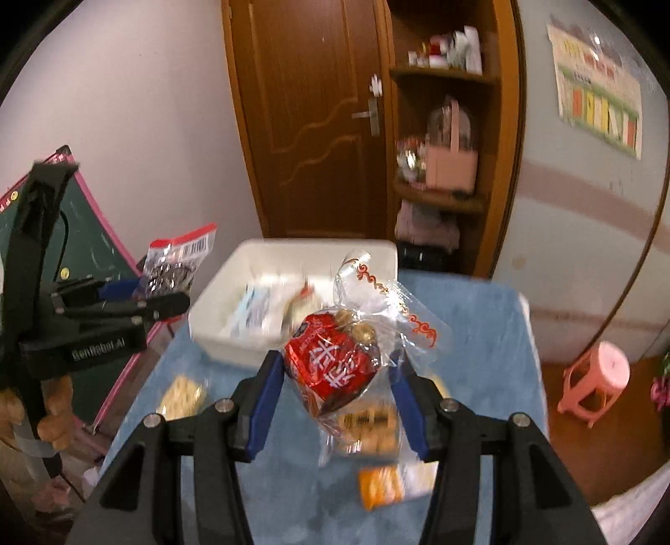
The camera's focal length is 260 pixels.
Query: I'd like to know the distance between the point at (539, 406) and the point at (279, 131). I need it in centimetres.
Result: 156.6 cm
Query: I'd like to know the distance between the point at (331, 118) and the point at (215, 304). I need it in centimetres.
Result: 115.2 cm
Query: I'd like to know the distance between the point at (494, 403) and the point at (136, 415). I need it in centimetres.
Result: 57.4 cm
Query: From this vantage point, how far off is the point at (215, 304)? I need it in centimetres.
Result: 42.5 cm
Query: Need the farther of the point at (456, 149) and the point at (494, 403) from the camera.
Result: the point at (456, 149)
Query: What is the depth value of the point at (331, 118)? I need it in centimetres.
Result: 111.2 cm
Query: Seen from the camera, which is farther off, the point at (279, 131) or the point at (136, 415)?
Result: the point at (279, 131)
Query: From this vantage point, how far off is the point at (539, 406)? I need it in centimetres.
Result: 26.1 cm
